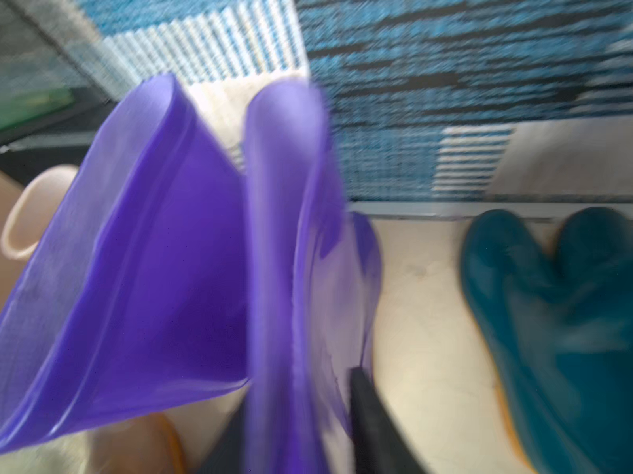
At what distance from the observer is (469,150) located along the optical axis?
1.066ft

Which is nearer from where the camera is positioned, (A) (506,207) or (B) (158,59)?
(B) (158,59)

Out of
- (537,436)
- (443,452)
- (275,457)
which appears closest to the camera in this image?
(275,457)

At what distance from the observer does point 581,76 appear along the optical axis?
0.242 m

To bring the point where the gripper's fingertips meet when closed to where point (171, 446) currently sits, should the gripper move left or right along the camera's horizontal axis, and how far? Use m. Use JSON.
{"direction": "left", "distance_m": 0.159}

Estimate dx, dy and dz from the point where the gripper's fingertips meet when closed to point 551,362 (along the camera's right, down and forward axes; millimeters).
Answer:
(173, 35, 104)

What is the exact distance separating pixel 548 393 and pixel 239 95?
1.291ft

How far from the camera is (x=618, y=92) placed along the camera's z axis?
0.247 m

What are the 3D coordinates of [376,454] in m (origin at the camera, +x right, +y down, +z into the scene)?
(0.014, 0.047, 0.062)

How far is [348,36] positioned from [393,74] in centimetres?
5.6

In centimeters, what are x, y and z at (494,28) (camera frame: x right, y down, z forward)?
(14.7, -16.1, 22.3)

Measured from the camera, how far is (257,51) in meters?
0.271

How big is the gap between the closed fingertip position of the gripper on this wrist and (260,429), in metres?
0.031

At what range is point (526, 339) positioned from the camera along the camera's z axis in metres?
0.225

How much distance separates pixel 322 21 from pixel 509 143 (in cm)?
23.9

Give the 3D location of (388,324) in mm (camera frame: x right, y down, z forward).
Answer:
(86, 98, 323)

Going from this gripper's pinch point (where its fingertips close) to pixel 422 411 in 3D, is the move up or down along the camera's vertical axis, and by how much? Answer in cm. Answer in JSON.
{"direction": "down", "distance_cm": 11.8}

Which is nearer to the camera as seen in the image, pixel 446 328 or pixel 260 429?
pixel 260 429

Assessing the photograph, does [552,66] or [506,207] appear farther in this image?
[506,207]

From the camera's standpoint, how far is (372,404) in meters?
0.076

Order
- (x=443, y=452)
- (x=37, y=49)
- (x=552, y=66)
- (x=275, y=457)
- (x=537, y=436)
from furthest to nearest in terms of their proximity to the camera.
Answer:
(x=37, y=49)
(x=443, y=452)
(x=552, y=66)
(x=537, y=436)
(x=275, y=457)

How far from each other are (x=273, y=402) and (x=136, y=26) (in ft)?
1.163

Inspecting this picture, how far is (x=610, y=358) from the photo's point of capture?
15.8 cm

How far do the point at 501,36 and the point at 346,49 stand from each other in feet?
0.428

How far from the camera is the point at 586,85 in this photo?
0.247m

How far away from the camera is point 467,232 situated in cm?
32.6

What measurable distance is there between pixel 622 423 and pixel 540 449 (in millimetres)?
83
